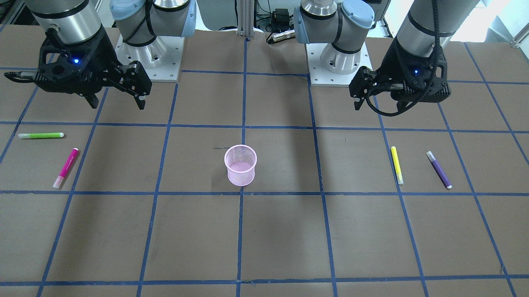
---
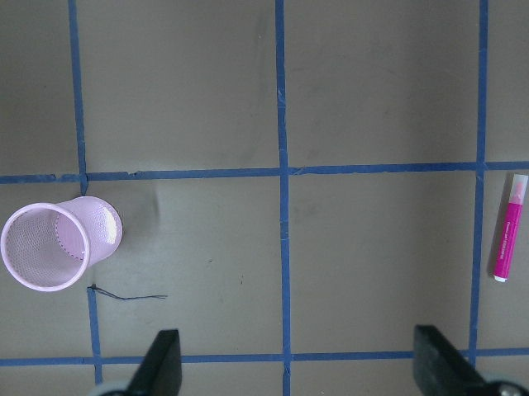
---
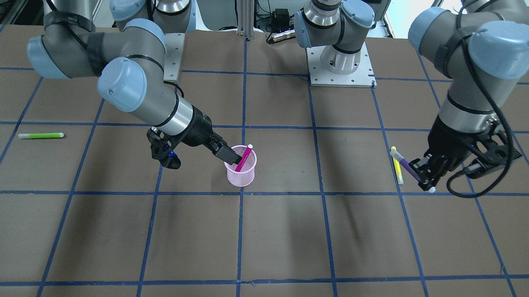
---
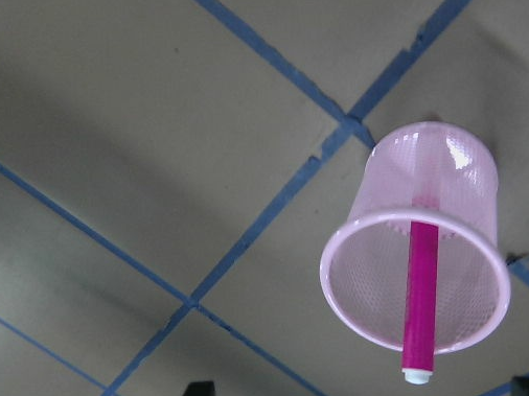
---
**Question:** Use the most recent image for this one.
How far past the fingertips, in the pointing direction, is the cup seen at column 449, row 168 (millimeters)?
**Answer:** Approx. 93 mm.

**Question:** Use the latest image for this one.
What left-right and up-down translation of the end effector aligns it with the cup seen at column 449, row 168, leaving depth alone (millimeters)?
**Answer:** Right: 50 mm and up: 73 mm.

